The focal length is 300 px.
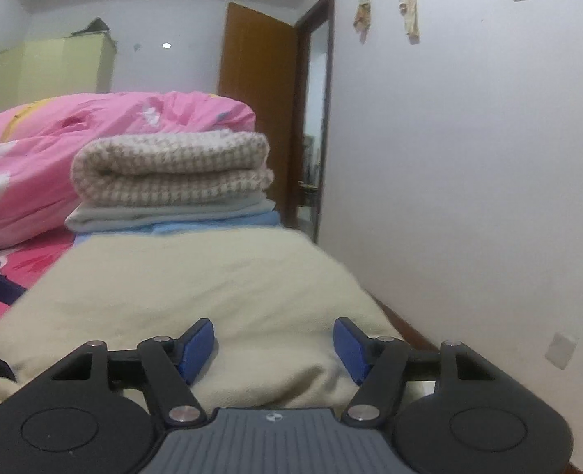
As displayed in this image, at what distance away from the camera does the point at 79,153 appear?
0.882ft

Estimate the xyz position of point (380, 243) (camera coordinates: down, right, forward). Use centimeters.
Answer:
(2.8, 43.3, 144.5)

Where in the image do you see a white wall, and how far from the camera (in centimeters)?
(462, 155), 96.7 centimeters

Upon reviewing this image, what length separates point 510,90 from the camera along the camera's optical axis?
0.728 m

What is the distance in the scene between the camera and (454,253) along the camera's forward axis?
101.1cm

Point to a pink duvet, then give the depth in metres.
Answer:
(72, 134), 0.553 metres

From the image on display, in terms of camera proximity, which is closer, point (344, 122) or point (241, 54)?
point (344, 122)

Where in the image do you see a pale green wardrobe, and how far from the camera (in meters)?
(51,73), 1.593 meters

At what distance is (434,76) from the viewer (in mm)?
1054

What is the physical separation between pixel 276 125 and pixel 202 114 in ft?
6.057

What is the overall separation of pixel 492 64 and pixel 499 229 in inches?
22.73

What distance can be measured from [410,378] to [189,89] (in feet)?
9.205

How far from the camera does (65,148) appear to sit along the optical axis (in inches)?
20.37

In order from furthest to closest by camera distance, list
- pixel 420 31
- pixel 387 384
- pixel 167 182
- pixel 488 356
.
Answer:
pixel 420 31 → pixel 488 356 → pixel 167 182 → pixel 387 384

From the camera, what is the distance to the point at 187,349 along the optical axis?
8.8 centimetres

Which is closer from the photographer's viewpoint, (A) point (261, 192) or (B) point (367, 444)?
(B) point (367, 444)

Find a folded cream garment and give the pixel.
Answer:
(195,291)

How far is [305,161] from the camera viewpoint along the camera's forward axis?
8.626 ft

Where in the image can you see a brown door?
(261, 114)

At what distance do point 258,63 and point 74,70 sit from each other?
1529mm

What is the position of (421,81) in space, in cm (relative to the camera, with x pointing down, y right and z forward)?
(-68.0, 57.1, 113.1)

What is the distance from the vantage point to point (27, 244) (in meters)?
0.486
